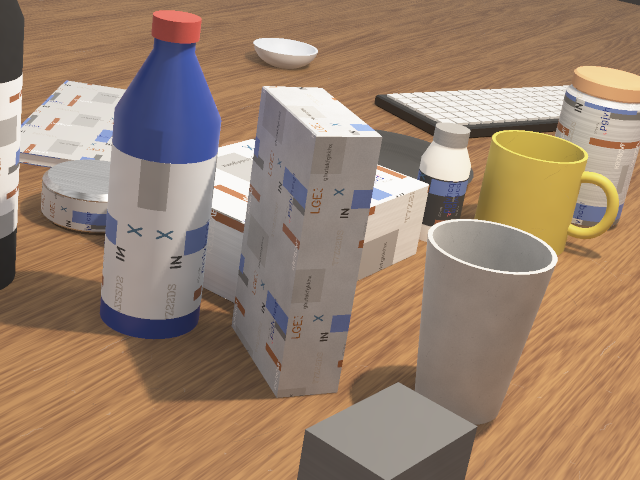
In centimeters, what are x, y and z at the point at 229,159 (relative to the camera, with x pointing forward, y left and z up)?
(87.3, 7.3, 6.5)

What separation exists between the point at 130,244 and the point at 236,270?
0.336 feet

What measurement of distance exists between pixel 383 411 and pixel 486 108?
2.651 feet

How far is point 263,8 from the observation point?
173.7 centimetres

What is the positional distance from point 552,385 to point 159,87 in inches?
13.09

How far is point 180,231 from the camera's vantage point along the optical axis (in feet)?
2.274

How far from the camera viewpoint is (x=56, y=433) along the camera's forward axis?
60.8 cm

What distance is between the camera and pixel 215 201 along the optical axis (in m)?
0.787

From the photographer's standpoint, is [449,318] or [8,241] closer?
[449,318]

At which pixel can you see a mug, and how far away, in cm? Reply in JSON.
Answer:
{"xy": [540, 187], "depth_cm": 91.9}

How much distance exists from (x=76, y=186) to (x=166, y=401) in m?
0.261

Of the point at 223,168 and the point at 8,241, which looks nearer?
the point at 8,241

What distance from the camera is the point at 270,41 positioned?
144.8 centimetres

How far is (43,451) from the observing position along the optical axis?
1.939ft

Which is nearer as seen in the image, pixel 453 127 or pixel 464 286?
pixel 464 286

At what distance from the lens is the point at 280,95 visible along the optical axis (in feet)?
2.190

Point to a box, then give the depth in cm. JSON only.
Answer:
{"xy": [303, 237], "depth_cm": 63.1}

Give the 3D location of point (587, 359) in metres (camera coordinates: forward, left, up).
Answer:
(0.784, -0.194, -0.087)

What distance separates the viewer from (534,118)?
1.305m
